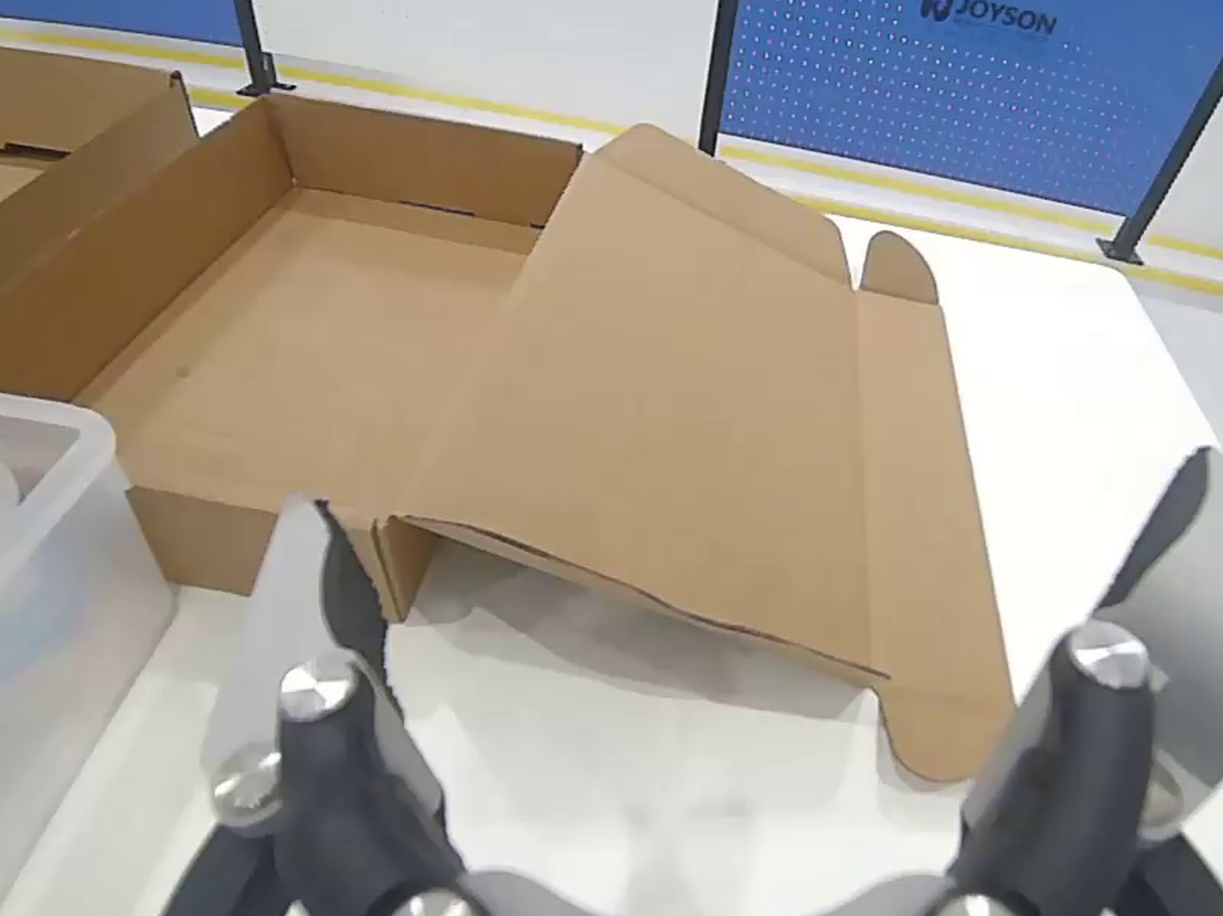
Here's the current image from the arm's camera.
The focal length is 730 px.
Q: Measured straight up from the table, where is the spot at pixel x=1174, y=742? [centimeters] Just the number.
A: 21.4
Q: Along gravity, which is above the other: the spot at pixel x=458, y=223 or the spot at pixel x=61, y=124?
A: spot at pixel x=61, y=124
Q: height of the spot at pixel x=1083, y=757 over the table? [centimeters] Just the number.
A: 21.8
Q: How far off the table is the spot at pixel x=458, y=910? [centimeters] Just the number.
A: 21.3
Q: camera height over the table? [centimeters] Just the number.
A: 28.4
